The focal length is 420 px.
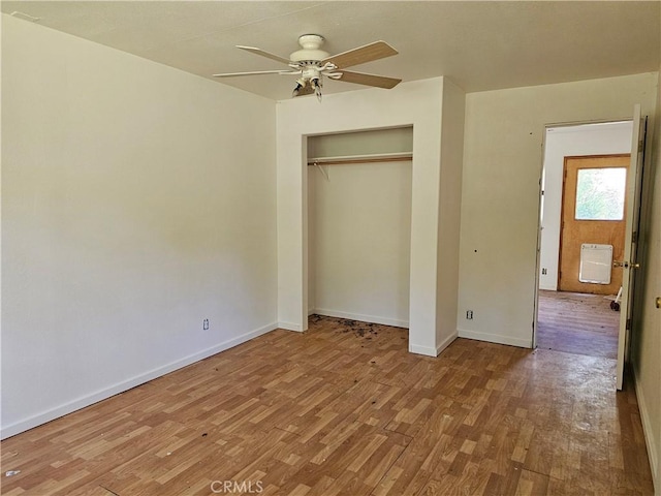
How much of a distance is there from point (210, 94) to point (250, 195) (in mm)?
1048

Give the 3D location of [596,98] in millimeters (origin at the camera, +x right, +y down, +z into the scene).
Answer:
(2416, -1356, 3830)

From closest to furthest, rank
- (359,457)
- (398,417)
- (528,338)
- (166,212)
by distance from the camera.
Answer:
(359,457), (398,417), (166,212), (528,338)

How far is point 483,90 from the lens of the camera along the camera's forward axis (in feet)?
13.8

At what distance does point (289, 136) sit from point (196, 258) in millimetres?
1733

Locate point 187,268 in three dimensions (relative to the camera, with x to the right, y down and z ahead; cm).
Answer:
(-127, 18, 373)

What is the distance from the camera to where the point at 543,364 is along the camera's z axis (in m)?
3.87

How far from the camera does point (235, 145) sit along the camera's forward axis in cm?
416

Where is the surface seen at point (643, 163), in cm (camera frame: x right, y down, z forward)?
(271, -73, 365)

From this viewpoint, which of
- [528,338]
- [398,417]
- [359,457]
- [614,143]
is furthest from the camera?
[614,143]

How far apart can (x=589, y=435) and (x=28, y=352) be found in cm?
360

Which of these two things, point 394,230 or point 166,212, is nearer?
point 166,212

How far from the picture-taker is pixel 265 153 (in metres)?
4.57

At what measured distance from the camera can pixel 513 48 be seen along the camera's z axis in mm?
3002

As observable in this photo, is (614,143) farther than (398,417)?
Yes

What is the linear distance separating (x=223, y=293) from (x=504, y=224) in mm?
2919

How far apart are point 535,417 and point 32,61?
4.01 m

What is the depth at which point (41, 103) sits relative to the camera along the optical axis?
2678mm

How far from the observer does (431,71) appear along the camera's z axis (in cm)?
359

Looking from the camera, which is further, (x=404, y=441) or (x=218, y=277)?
(x=218, y=277)

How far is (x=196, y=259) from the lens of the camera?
3.81 meters

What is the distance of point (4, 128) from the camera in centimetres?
250

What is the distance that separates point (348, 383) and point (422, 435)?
89 centimetres
